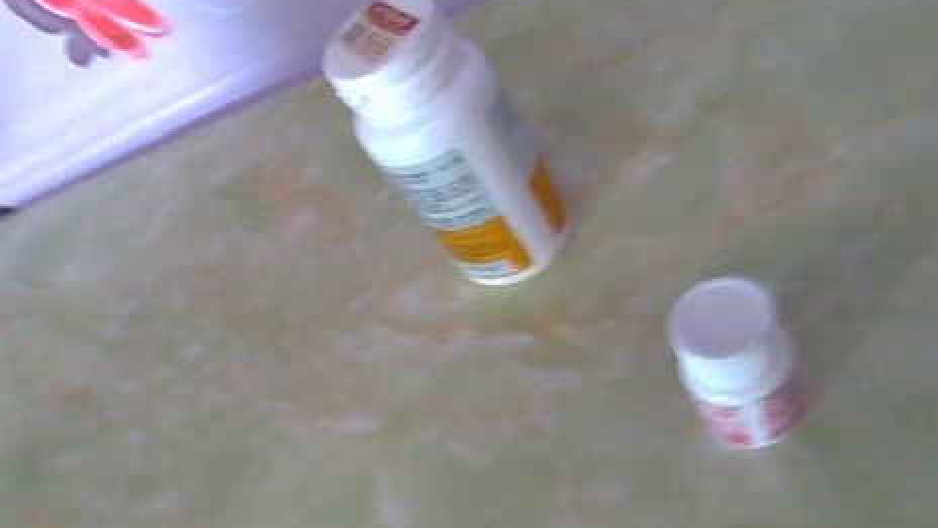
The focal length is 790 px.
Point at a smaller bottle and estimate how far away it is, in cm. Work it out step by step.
Pixel: (738, 361)
Endpoints: (688, 387), (790, 338)
Size in pixels = sqrt((790 - 688)^2 + (387 - 338)^2) = 113 px
Actual size: about 2.8 cm
Distance = focal length * actual size / size in pixels = 790 * 2.8 / 113 = 19.6 cm
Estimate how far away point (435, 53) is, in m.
0.237
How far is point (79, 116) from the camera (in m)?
0.517
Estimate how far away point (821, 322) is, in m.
0.240
